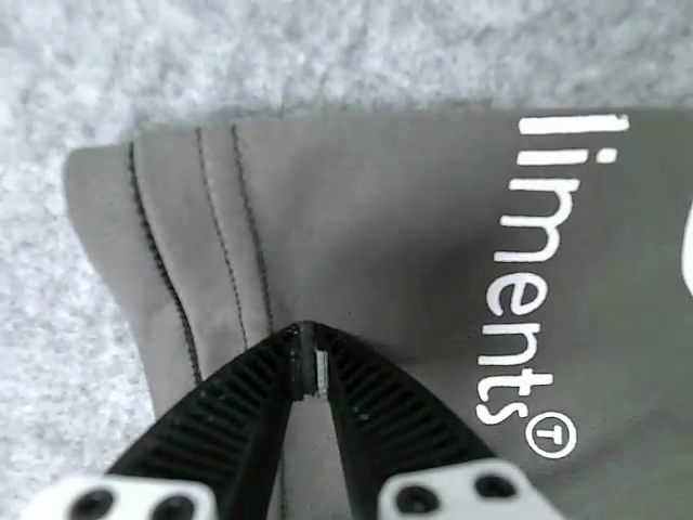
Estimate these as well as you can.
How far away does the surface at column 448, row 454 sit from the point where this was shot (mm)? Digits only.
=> 83
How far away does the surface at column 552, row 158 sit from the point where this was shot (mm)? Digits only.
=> 100
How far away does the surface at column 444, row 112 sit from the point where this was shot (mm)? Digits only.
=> 98
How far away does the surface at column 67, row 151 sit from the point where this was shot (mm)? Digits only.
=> 102
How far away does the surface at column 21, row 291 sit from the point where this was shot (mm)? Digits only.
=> 117
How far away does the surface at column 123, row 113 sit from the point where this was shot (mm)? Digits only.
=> 99
